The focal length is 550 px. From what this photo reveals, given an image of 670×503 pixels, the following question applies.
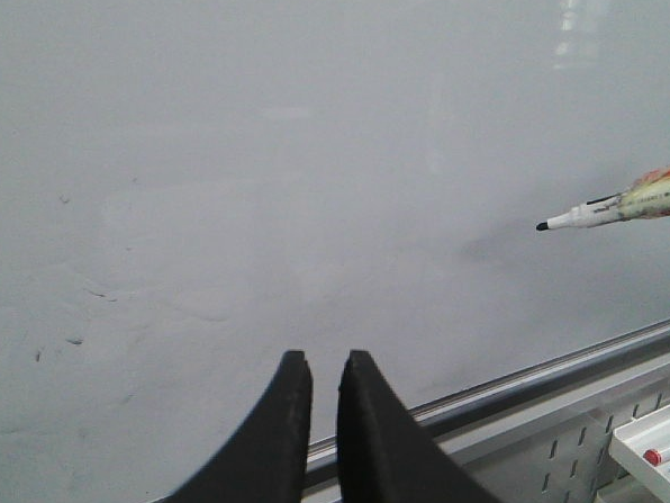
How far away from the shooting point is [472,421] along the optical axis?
1.513 ft

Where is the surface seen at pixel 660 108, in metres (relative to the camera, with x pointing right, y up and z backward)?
(0.247, 0.109, -0.426)

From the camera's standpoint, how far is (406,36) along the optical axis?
302mm

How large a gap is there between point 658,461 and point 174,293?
0.542m

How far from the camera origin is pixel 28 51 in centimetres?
22.3

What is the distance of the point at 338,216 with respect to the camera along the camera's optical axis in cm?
32.2

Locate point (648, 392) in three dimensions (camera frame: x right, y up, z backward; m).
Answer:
(0.335, -0.150, -0.610)

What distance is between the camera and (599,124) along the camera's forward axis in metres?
0.399

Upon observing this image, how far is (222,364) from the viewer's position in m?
0.321

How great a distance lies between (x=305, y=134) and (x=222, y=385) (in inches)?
6.02

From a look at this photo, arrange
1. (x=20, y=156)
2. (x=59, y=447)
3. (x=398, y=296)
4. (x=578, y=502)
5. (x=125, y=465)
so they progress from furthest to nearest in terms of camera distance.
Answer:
(x=578, y=502)
(x=398, y=296)
(x=125, y=465)
(x=59, y=447)
(x=20, y=156)

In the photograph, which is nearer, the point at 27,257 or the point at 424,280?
the point at 27,257

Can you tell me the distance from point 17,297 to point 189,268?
0.257 ft

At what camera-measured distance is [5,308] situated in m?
0.255

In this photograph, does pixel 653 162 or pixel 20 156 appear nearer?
pixel 20 156

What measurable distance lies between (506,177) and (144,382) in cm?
25.9

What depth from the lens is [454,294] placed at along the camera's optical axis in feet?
1.287

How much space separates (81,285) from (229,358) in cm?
9.4

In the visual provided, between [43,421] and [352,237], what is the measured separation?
7.47 inches

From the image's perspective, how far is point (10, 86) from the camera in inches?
8.85

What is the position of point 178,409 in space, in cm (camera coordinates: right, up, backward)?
(-8.9, -8.9, -31.8)

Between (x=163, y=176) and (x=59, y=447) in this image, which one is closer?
(x=163, y=176)

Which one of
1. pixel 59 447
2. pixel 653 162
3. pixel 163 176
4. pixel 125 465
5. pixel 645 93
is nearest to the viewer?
pixel 163 176
